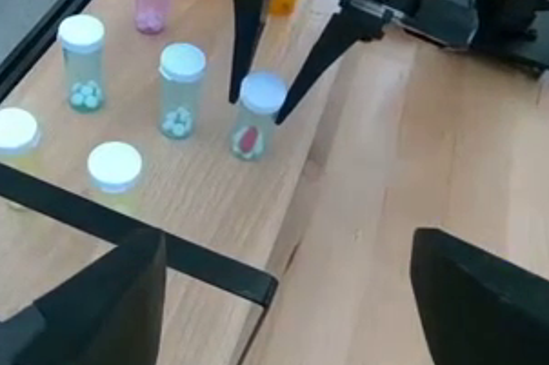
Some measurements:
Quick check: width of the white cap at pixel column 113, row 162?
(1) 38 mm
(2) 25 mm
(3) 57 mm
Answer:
2
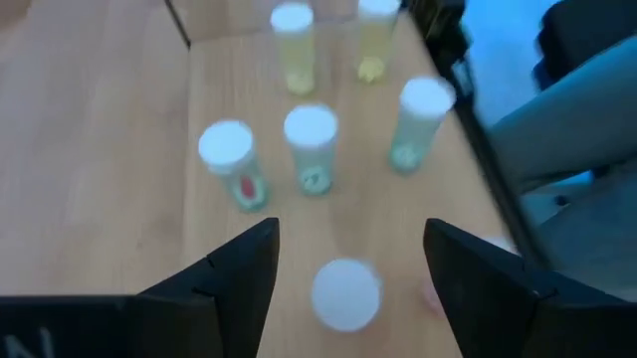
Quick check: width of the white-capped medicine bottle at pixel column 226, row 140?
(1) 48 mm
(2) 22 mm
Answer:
2
